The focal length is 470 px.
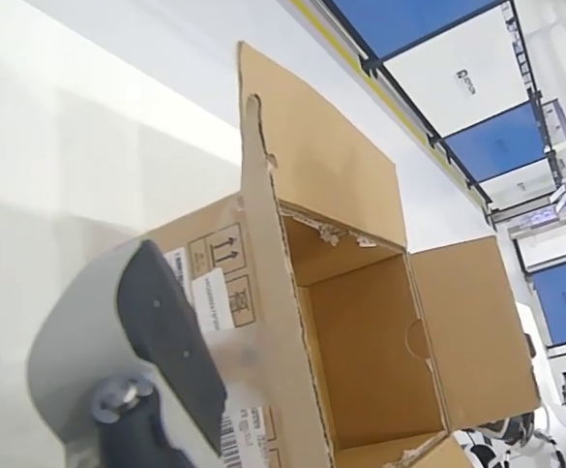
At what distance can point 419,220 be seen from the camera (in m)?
3.40

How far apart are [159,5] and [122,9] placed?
0.636 ft

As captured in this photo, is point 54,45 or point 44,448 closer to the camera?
point 44,448

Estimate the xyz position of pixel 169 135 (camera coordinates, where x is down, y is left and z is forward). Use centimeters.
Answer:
(-10.8, 12.1, 55.1)

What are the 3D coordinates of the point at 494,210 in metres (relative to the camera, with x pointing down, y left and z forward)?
(-0.317, -2.726, 5.637)

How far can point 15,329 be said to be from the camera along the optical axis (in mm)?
359

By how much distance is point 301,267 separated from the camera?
22.71 inches

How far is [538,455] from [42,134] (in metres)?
0.67

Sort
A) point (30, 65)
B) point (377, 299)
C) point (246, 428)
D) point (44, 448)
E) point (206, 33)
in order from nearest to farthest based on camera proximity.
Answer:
point (246, 428)
point (44, 448)
point (30, 65)
point (377, 299)
point (206, 33)

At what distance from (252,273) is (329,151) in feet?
0.57

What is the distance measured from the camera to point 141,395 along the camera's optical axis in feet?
0.28

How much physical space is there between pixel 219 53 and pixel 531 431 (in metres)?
1.82

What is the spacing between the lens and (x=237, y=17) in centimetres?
216.9

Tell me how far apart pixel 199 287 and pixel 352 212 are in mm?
184

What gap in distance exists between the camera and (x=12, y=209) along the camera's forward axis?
0.39 metres

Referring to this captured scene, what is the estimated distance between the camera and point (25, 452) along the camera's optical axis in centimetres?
33.5

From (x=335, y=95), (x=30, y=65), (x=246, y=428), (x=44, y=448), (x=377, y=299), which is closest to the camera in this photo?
(x=246, y=428)

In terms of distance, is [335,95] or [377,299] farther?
[335,95]

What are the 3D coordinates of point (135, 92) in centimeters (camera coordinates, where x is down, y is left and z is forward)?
(-14.7, 15.0, 53.2)

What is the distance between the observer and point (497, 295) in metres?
0.56

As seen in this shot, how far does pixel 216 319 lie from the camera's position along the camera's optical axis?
0.33 metres

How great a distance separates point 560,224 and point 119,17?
5635 millimetres
